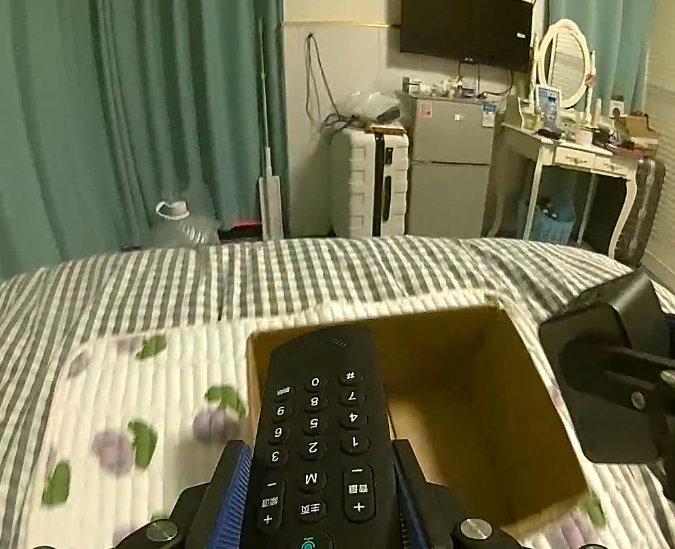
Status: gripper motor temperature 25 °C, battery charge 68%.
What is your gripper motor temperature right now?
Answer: My gripper motor is at 25 °C.
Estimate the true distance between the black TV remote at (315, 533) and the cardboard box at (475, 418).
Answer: About 13.4 in.
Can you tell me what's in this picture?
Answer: A gripper is holding a black remote control over an open cardboard box on a bed, with a fridge, a suitcase and green curtains in the background.
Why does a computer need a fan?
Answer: A fan blows away the heat made by parts like the processor so they don't overheat.
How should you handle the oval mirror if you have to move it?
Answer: Gently, without knocking the glass.
